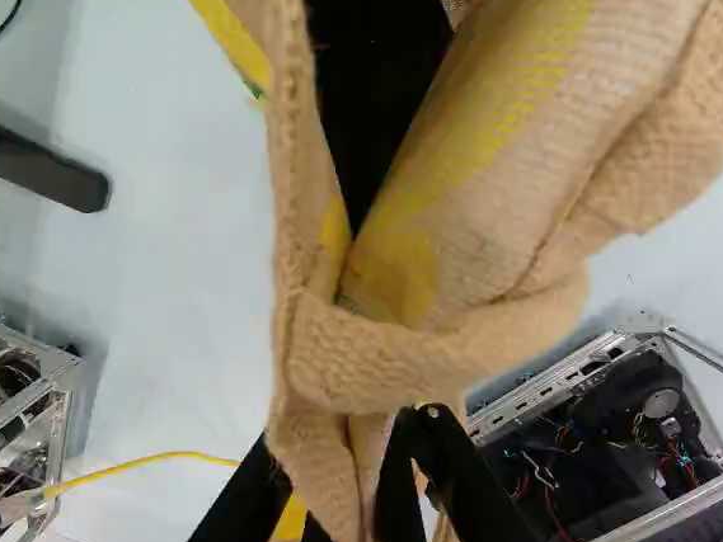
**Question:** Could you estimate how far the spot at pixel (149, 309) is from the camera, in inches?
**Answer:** 22.0

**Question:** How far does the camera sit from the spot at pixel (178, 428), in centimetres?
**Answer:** 65.4

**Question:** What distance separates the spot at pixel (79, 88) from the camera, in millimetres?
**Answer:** 448

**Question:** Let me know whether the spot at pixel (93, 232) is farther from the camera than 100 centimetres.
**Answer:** no

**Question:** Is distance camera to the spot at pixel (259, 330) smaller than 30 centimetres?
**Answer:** no

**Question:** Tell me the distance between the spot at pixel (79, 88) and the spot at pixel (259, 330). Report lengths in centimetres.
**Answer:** 45.5

